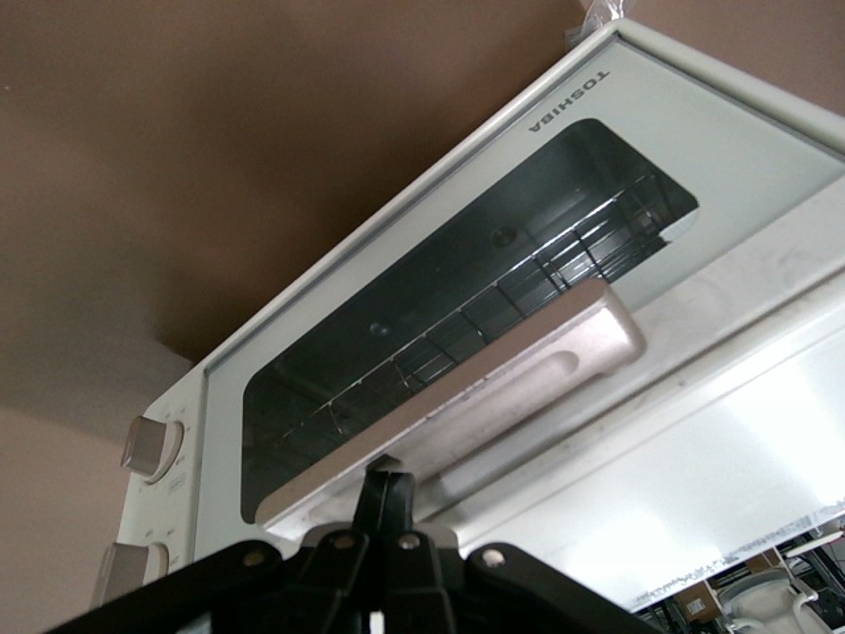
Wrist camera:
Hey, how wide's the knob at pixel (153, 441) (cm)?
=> 3.0 cm
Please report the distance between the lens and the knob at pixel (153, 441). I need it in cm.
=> 28.5 cm
